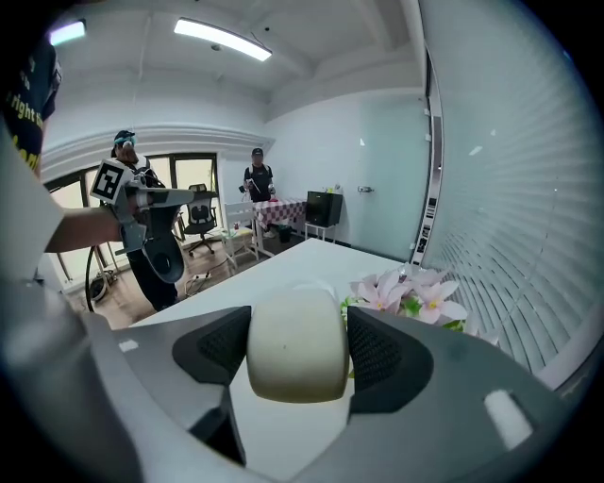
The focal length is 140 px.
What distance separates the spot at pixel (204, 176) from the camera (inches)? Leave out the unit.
100.2
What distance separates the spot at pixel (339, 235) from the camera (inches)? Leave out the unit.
94.7
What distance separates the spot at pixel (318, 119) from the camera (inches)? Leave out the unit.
78.0
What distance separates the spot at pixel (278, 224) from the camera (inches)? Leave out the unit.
113.2
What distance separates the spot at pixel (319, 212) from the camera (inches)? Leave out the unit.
81.9
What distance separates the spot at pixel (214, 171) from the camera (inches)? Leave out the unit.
103.2
